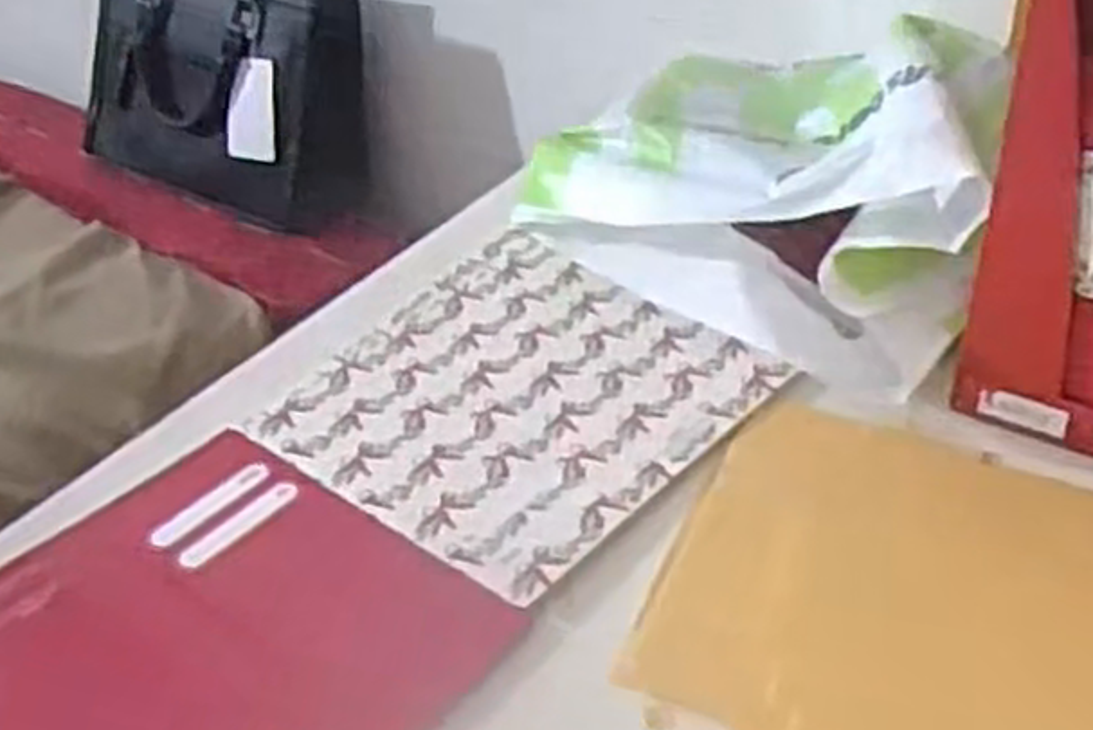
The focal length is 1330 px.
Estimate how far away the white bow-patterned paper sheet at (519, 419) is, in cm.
65.8
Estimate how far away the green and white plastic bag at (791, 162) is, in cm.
72.5
